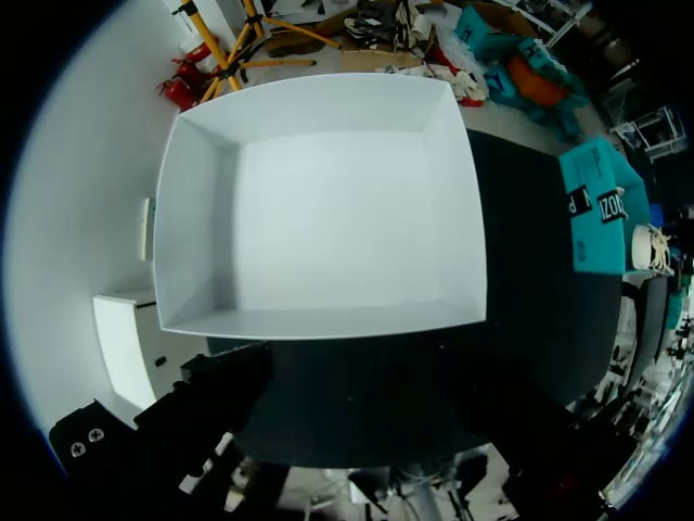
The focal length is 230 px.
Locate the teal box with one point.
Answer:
(603, 207)

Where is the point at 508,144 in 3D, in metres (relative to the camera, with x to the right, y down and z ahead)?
(0.323, -0.253, 0.347)

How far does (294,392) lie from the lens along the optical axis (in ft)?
1.135

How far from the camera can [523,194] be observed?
1.137ft

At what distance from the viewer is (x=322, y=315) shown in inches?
11.74

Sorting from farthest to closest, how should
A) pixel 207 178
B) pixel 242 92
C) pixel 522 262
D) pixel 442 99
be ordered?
pixel 522 262 → pixel 207 178 → pixel 442 99 → pixel 242 92

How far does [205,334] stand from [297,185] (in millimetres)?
255

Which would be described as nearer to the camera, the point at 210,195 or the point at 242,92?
the point at 242,92

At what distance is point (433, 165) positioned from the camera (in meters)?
0.315

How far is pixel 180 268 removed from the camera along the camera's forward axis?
252 millimetres

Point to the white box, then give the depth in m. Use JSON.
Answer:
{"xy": [326, 319], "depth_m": 0.276}

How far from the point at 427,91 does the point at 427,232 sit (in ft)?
0.702

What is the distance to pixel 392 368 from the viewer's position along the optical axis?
1.136ft

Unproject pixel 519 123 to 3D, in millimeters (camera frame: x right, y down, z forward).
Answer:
(1247, -1068, 1114)

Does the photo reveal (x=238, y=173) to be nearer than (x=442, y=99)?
No

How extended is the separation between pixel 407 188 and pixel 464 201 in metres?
0.128

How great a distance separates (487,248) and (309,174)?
322 mm

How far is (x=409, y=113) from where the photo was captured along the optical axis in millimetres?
284

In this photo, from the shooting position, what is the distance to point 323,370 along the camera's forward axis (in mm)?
345
